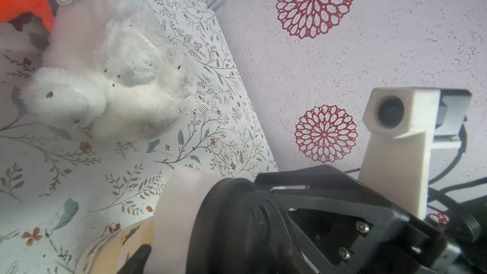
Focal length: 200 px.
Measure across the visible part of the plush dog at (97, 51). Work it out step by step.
Physical size ≈ 13.1 cm
Endpoints: (49, 44), (188, 65)
Size in the image = √((188 − 49)² + (65 − 44)²) = 141 px
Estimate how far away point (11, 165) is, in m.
0.17
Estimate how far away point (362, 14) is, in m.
0.50
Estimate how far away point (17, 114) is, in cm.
17.8
